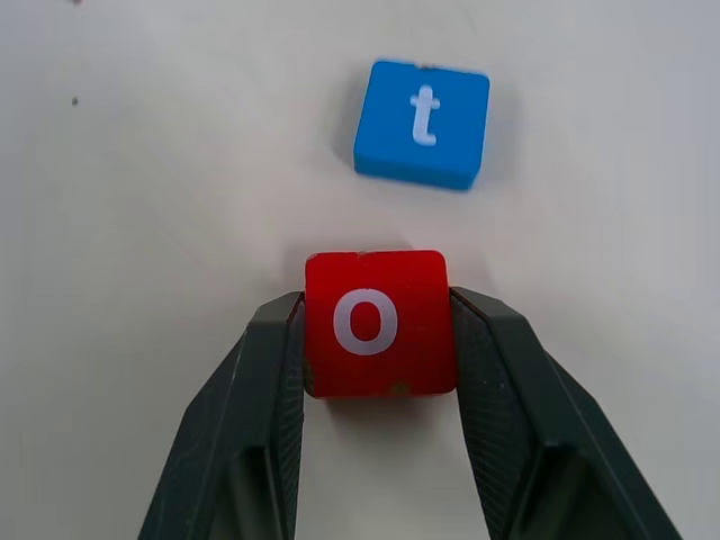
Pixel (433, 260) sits 3.8 in from the camera.
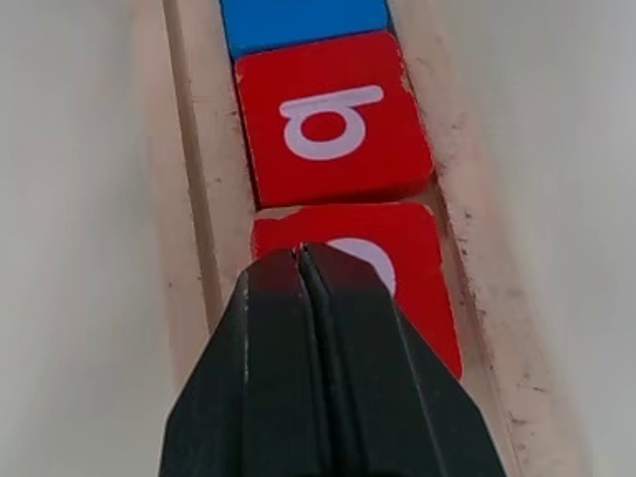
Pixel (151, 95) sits 5.1 in from the camera.
